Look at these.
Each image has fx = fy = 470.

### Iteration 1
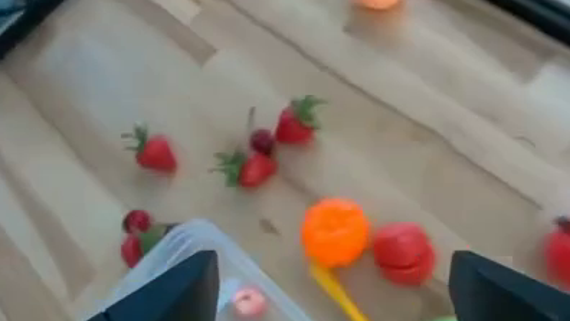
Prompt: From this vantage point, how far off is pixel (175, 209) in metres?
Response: ~0.414 metres.

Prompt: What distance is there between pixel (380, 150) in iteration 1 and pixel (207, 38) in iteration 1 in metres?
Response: ~0.213 metres.


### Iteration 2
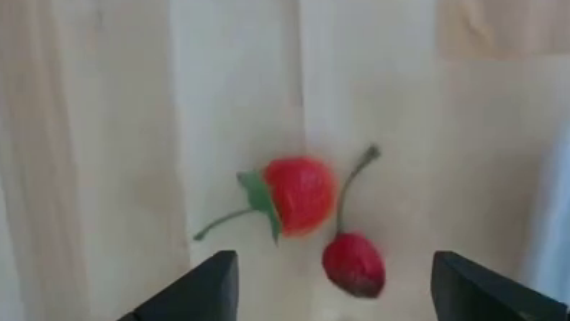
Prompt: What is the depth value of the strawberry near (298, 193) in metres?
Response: ~0.148 metres.

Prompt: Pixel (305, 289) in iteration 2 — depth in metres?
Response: ~0.167 metres.


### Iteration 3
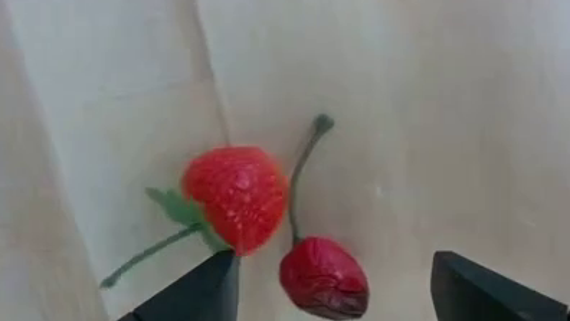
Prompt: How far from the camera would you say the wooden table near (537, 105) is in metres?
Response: ~0.114 metres.

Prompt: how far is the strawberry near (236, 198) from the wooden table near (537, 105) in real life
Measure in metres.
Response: ~0.077 metres.


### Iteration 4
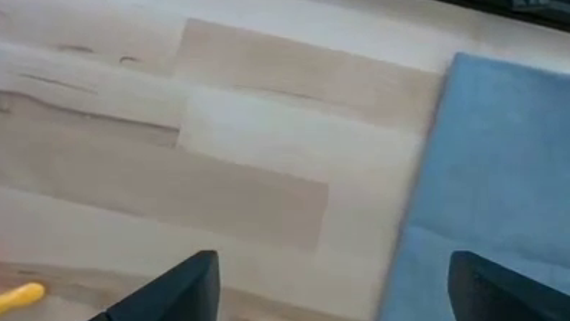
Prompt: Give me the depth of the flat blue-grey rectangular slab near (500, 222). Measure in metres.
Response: ~0.275 metres.

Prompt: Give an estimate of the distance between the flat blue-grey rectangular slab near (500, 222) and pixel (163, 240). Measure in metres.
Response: ~0.201 metres.

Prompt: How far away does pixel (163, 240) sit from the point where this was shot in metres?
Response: ~0.276 metres.


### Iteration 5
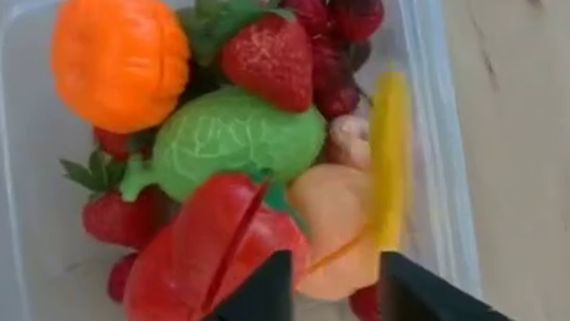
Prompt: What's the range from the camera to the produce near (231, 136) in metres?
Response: ~0.166 metres.

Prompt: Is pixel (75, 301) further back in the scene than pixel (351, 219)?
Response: Yep.

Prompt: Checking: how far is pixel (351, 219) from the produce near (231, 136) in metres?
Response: ~0.051 metres.

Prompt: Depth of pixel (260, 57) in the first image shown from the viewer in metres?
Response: ~0.457 metres.

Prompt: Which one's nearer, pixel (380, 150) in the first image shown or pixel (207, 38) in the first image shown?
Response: Pixel (380, 150) in the first image shown.

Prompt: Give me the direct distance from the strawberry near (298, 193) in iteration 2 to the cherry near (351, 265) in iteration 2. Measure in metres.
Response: ~0.029 metres.

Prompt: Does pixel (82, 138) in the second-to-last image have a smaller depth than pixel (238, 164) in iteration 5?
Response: Nope.

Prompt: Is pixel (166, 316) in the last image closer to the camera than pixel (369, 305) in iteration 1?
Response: Yep.

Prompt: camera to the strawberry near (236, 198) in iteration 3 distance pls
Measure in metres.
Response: ~0.106 metres.

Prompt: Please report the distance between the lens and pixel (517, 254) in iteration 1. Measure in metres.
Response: ~0.333 metres.

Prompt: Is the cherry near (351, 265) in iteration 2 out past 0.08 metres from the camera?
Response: Yep.

